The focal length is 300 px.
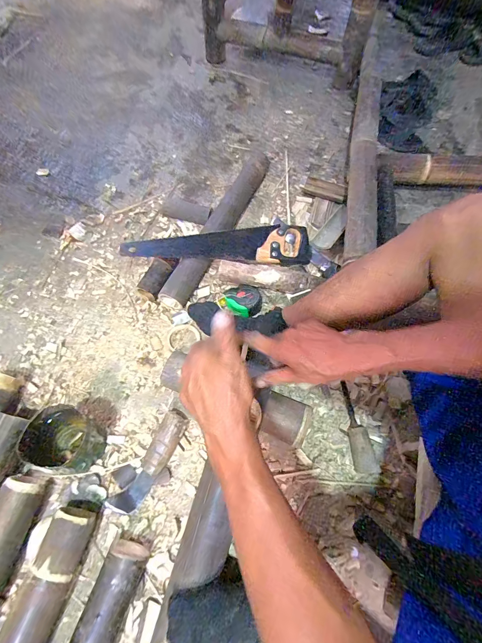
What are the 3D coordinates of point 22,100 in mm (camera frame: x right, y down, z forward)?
(-728, -737, 990)

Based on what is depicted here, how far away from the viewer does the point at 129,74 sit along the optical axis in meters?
1.091

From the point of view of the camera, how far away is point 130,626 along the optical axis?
474 millimetres

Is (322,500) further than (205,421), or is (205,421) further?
(322,500)

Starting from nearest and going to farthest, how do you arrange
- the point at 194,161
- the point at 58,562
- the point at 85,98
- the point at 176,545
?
the point at 58,562 < the point at 176,545 < the point at 194,161 < the point at 85,98

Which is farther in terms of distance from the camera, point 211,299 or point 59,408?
point 211,299

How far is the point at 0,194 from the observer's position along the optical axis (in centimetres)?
84.0

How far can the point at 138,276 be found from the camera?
2.482 ft

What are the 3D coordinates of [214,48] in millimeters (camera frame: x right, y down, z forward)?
(-96, -1003, 1089)

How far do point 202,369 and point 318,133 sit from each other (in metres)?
0.989

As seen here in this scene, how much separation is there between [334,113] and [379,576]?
4.113 feet

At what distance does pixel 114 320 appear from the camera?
2.293ft

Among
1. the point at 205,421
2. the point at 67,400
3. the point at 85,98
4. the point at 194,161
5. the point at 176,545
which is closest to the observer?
the point at 205,421

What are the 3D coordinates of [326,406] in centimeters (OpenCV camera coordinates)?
(18.0, 17.9, 62.4)

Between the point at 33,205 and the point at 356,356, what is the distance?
3.108ft

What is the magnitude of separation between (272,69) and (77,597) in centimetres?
150.7

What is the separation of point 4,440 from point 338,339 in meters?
0.582

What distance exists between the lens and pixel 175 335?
681 mm

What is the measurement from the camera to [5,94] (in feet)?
3.239

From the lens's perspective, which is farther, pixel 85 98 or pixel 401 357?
pixel 85 98

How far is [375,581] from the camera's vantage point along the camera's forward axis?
502 mm

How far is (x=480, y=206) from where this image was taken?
38.7cm

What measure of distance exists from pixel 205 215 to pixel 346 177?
1.426 ft
